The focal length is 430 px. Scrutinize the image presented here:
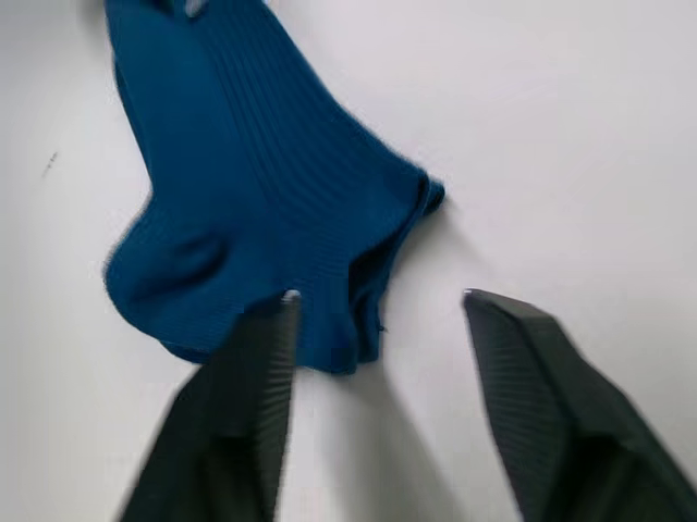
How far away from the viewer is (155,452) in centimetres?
5.8

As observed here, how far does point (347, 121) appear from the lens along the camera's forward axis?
147mm

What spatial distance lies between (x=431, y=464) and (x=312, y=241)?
7.1 cm

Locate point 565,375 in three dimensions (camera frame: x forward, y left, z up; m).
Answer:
(0.064, -0.033, -0.018)

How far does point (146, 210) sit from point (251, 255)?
5.1 centimetres

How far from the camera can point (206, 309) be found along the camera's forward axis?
13.2cm

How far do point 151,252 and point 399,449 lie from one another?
0.099 meters

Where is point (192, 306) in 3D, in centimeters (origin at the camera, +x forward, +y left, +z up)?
(13.4, 4.9, -1.5)

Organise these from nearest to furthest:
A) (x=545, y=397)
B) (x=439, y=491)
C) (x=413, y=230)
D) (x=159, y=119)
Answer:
(x=545, y=397) < (x=439, y=491) < (x=413, y=230) < (x=159, y=119)

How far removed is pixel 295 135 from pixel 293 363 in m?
0.091

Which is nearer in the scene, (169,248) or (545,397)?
(545,397)

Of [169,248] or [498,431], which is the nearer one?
[498,431]

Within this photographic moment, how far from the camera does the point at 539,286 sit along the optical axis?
0.380 ft

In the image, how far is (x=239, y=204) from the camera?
0.144 m

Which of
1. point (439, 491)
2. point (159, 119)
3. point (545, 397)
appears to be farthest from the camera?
point (159, 119)

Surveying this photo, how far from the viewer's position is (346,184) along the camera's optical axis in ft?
0.452

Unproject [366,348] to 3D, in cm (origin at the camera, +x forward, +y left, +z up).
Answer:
(12.0, -0.5, -2.5)

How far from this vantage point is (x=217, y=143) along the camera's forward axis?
155mm

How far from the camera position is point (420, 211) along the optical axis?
0.427 feet

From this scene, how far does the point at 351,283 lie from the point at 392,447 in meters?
0.045

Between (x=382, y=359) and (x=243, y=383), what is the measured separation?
0.060 meters

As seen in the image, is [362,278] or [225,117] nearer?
[362,278]

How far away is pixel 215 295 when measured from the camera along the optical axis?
133 millimetres
